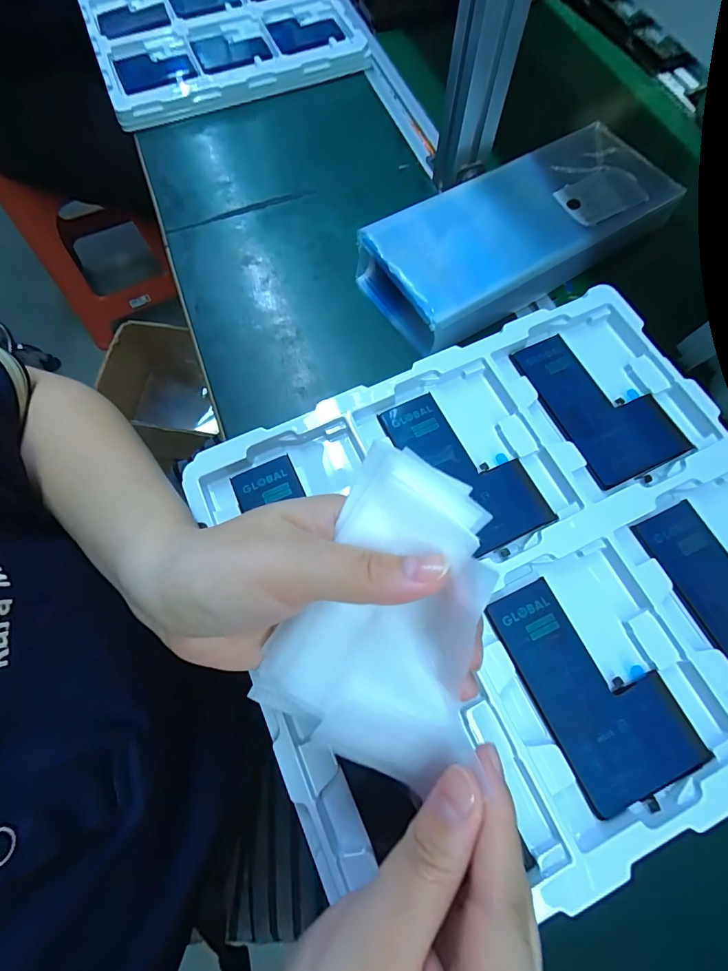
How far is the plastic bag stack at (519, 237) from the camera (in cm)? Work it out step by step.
Opposite edges: (375, 303), (653, 164)
Real size ~ 30.7 cm
Size in pixels = sqrt((653 - 375)**2 + (303 - 164)**2) = 311 px
Focal length ~ 400 px
Depth = focal length * real size / size in pixels = 400 * 30.7 / 311 = 39.5 cm
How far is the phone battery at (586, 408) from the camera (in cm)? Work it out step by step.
Opposite edges: (552, 336), (649, 471)
Real size ~ 10.9 cm
Size in pixels = sqrt((649 - 552)**2 + (471 - 336)**2) = 166 px
Depth = focal length * real size / size in pixels = 400 * 10.9 / 166 = 26.3 cm
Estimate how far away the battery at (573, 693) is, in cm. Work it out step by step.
Opposite edges: (539, 578), (657, 793)
Real size ~ 12.8 cm
Size in pixels = sqrt((657 - 539)**2 + (793 - 578)**2) = 245 px
Depth = focal length * real size / size in pixels = 400 * 12.8 / 245 = 20.9 cm
